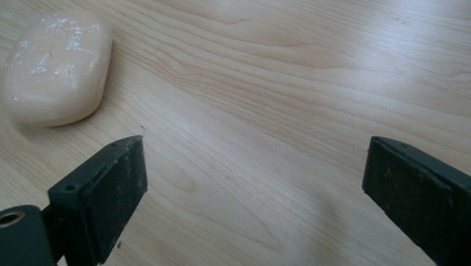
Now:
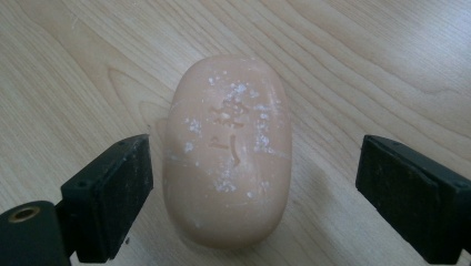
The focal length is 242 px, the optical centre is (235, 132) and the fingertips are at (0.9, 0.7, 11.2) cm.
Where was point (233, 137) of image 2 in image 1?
[52, 45]
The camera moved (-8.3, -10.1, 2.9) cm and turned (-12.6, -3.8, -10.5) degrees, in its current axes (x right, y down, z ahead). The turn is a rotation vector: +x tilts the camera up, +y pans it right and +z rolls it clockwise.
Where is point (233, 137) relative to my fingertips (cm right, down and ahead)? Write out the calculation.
In image 1: (52, 45)
Lens distortion: small
Corrected for the turn = (52, 45) rotated by (12.6, 3.8, 10.5) degrees = (80, -50)
Parallax in y = -50 − 137 = -187 px
Pixels from centre = -50 − 132 = -182 px
Depth = (focal length × move down − pixels from centre × move ahead) ÷ parallax = (242 × (-10.1) − (-182) × 2.9) ÷ (-187) = (-2444.2 − (-527.8)) ÷ (-187) = -1916.4 ÷ (-187) = 10.2 cm
Right of the camera = (x − centre x) × depth ÷ focal length = (233 − 235) × 10.2 ÷ 242 = -0.1 cm
Down from the camera = (y − centre y) × depth ÷ focal length = (137 − 132) × 10.2 ÷ 242 = 0.2 cm
Offset = (right, down, depth) − fingertips = (-0.1, 0.2, 10.2) − (0.9, 0.7, 11.2) = (-1.0, -0.5, -1.0) cm
Between the fingers? yes
